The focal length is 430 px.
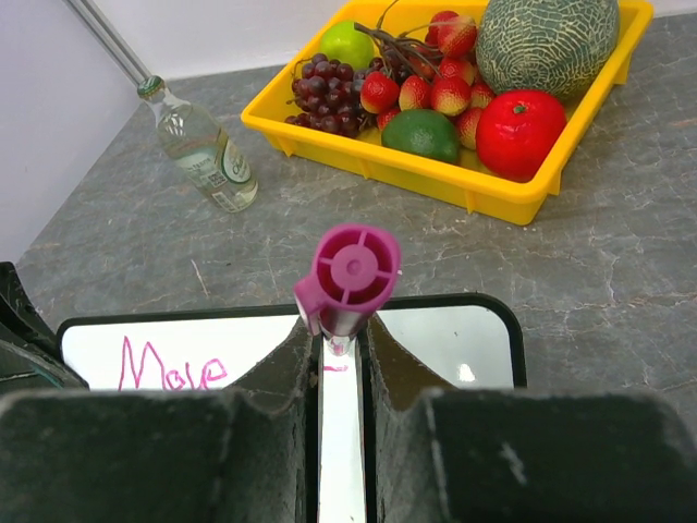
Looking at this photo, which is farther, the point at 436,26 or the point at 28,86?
the point at 28,86

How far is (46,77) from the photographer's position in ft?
2.322

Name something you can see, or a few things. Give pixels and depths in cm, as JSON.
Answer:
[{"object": "bottle", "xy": [202, 147], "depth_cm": 44.5}, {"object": "melon", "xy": [545, 44], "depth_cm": 35.0}, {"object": "yellow tray", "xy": [436, 180], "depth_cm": 38.6}, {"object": "whiteboard", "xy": [485, 327], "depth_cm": 18.9}]

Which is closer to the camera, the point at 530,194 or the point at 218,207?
the point at 530,194

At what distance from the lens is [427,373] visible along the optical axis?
0.092 m

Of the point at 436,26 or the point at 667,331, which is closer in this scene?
the point at 667,331

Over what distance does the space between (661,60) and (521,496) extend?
540mm

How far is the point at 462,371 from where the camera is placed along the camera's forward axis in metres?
0.194

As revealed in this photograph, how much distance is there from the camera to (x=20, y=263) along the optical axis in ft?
2.096

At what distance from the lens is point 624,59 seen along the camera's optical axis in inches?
14.02

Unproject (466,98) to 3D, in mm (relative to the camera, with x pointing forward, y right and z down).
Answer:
(399, 113, -154)

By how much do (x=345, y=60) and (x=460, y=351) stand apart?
0.445 meters

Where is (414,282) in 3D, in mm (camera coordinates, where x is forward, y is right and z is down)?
(379, 60, 18)

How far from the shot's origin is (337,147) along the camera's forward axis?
0.426 metres

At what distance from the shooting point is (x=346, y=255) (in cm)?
6.9

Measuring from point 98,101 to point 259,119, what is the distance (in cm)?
48.3

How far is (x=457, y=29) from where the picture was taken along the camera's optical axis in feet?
1.293

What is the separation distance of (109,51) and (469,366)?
0.902 metres
